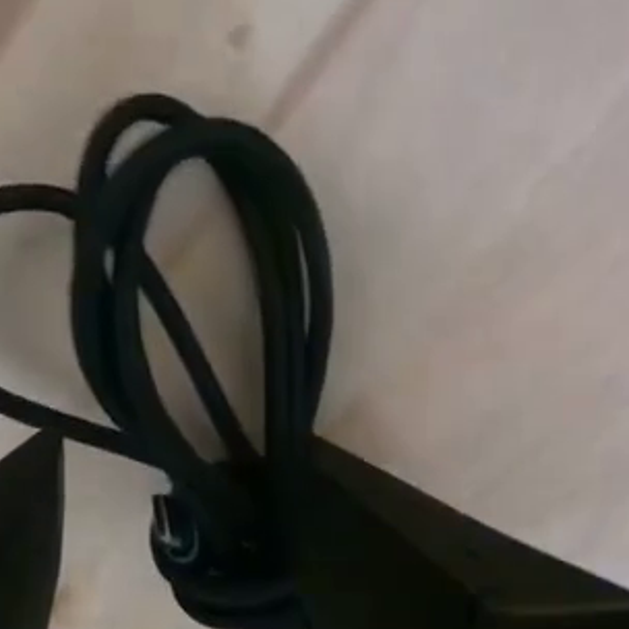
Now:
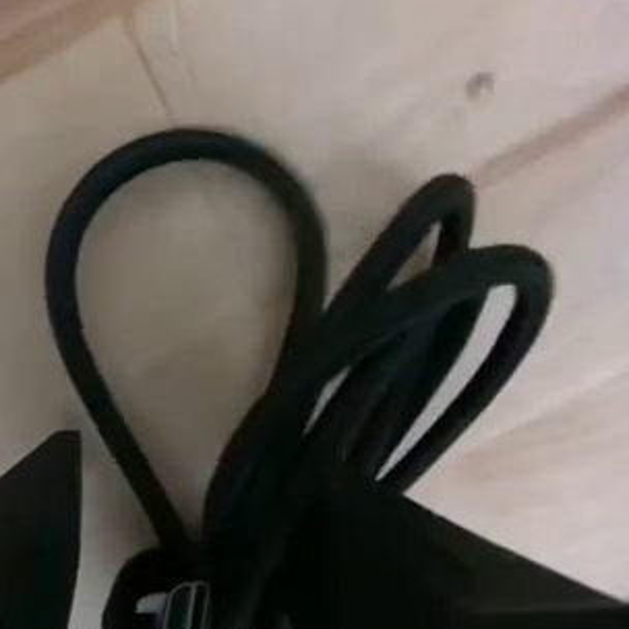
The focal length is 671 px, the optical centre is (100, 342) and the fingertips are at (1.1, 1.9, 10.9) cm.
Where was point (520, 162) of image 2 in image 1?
[301, 92]
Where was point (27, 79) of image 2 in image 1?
out of view
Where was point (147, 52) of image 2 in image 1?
out of view
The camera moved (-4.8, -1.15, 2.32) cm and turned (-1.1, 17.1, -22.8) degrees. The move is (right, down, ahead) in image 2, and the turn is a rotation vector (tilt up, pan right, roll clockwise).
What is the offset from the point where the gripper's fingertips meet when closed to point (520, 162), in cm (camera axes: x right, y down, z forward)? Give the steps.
Match in image 1: (301, 92)
Lens distortion: small
Corrected for the turn = (301, 92) rotated by (1.1, -17.1, 22.8) degrees = (179, 147)
Disparity in x = 179 − 520 = -341 px
Pixels from centre = 179 − 100 = 79 px
Depth = (focal length × move right − pixels from centre × move ahead) ÷ disparity = (671 × (-4.8) − 79 × 2.32) ÷ (-341) = (-3220.8 − 183.28) ÷ (-341) = -3404.08 ÷ (-341) = 10.0 cm
Right of the camera = (x − centre x) × depth ÷ focal length = (520 − 100) × 10.0 ÷ 671 = 6.3 cm
Down from the camera = (y − centre y) × depth ÷ focal length = (162 − 342) × 10.0 ÷ 671 = -2.7 cm
From the fingertips = (right, down, depth) − fingertips = (6.3, -2.7, 10.0) − (1.1, 1.9, 10.9) = (5.2, -4.6, -0.9) cm
Would the fingertips close on that exact spot? no
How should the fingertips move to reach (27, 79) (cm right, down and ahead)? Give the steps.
Match in image 1: out of view, so can't triangulate
Depth ≈ 9.4 cm
Right of the camera = (x − centre x) × depth ÷ focal length = (27 − 100) × 9.4 ÷ 671 = -1.0 cm
Down from the camera = (y − centre y) × depth ÷ focal length = (79 − 342) × 9.4 ÷ 671 = -3.7 cm
From the fingertips = (right, down, depth) − fingertips = (-1.0, -3.7, 9.4) − (1.1, 1.9, 10.9) = (-2.1, -5.6, -1.5) cm
Would the fingertips close on that exact spot? no
